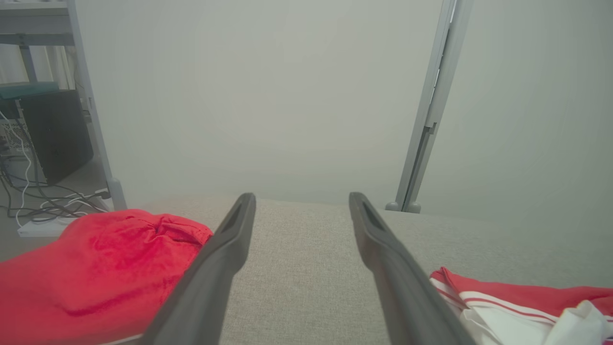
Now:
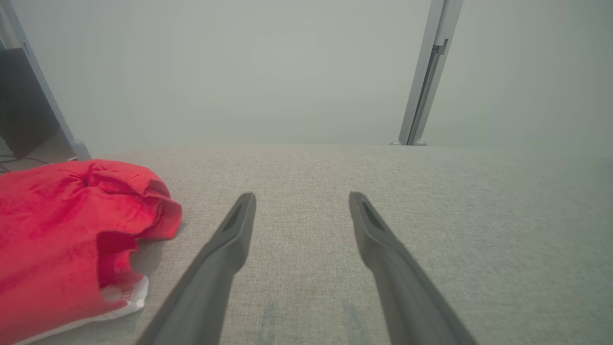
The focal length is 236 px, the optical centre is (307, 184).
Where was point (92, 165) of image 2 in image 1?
[162, 217]
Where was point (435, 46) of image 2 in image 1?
[425, 126]
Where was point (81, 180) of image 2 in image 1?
[154, 229]
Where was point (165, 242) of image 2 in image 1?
hidden
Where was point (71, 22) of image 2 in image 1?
[133, 87]
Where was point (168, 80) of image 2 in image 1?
[203, 138]
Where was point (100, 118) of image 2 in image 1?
[139, 162]
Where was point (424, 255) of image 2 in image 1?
hidden
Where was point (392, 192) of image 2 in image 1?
hidden
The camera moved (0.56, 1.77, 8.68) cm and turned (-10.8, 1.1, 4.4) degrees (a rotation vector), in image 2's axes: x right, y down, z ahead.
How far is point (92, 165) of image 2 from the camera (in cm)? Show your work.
Match in image 1: (162, 217)
Lens distortion: too large to triangulate
Depth ≈ 19.3 cm
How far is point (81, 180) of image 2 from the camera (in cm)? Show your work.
Match in image 1: (154, 229)
Lens distortion: too large to triangulate
Depth ≈ 18.4 cm
